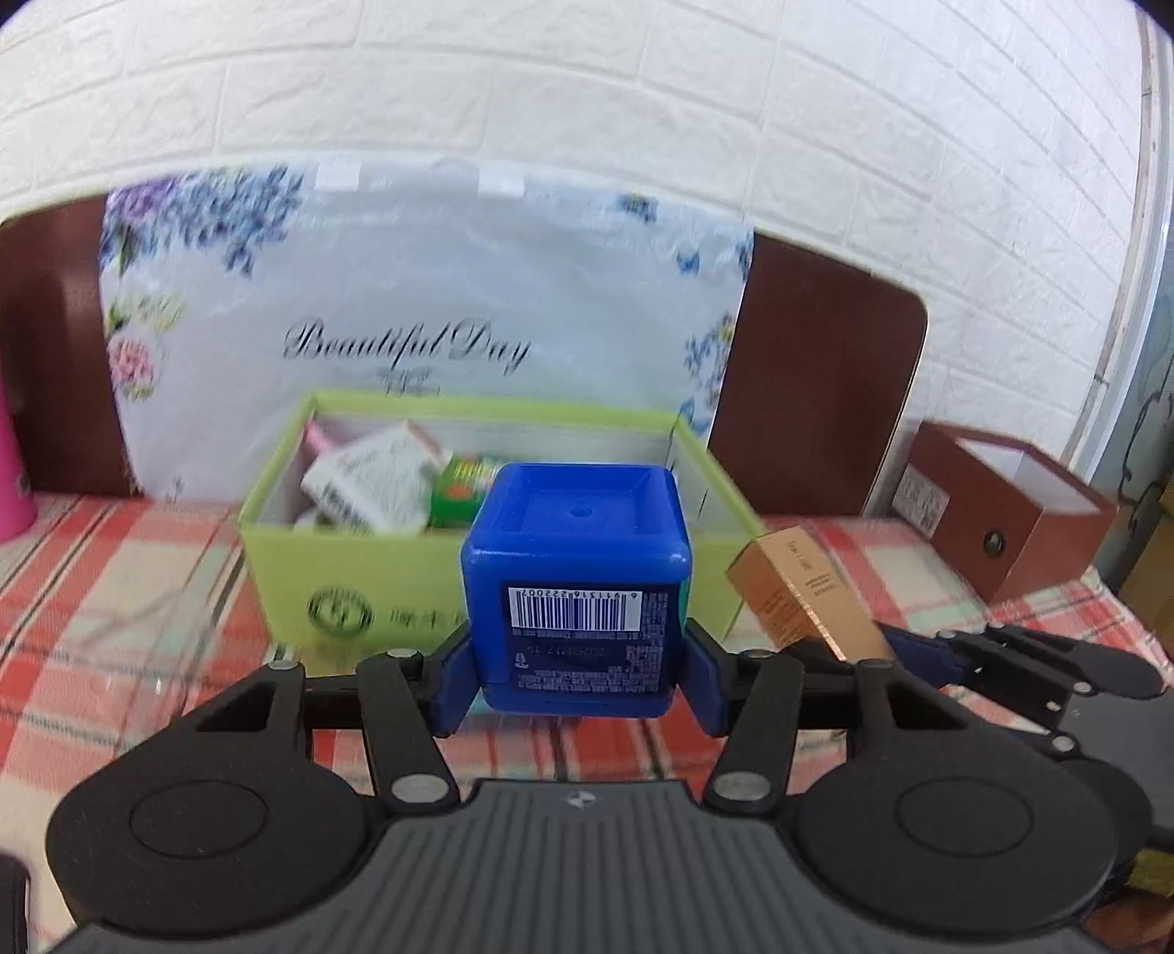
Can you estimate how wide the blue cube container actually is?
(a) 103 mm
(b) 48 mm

b

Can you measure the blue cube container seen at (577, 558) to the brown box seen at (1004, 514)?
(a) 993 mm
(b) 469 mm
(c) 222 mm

b

